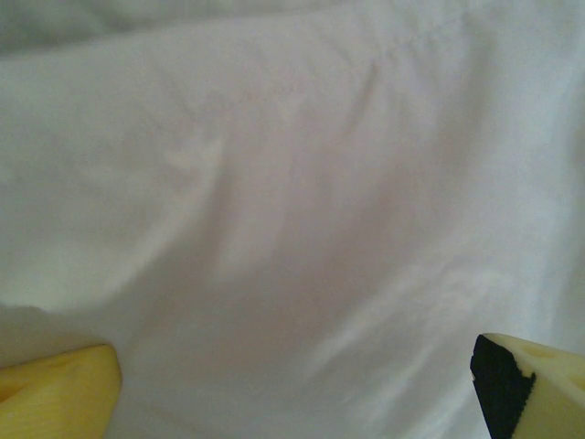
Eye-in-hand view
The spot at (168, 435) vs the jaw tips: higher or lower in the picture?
lower
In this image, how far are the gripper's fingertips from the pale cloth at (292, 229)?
4.0cm
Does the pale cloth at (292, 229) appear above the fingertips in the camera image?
yes
